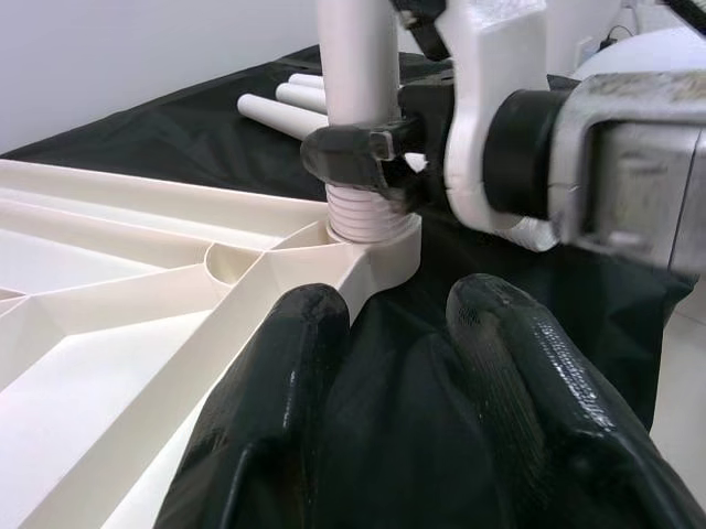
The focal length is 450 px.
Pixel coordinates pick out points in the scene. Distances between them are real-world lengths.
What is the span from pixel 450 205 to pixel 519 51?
0.189 feet

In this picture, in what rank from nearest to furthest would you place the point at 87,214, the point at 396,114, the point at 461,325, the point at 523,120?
1. the point at 461,325
2. the point at 523,120
3. the point at 396,114
4. the point at 87,214

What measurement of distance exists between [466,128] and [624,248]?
0.062 meters

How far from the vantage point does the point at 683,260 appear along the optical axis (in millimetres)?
119

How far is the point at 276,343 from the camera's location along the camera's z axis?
0.229 ft

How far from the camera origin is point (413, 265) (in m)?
0.239

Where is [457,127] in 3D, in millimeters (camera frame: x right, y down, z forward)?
(34, -49, 150)

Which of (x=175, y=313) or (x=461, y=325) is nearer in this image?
(x=461, y=325)

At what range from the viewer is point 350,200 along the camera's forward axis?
21.0 cm

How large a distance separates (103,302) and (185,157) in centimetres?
21.2

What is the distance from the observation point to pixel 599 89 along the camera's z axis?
0.417 feet

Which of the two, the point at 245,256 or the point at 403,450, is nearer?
the point at 403,450

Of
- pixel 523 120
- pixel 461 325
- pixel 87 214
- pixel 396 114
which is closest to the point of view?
pixel 461 325

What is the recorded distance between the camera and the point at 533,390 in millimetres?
62

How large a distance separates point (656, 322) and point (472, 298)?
0.580 ft

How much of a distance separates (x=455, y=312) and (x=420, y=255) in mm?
159

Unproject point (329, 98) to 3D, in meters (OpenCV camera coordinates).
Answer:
(-0.014, -0.079, 0.202)

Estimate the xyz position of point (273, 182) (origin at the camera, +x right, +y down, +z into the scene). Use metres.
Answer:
(-0.066, -0.068, 0.340)

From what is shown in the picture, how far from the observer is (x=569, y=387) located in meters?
0.060

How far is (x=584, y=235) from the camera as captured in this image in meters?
0.139

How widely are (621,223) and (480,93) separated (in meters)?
0.060

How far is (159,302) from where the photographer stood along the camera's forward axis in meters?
0.232

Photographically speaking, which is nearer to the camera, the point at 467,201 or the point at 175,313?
the point at 467,201
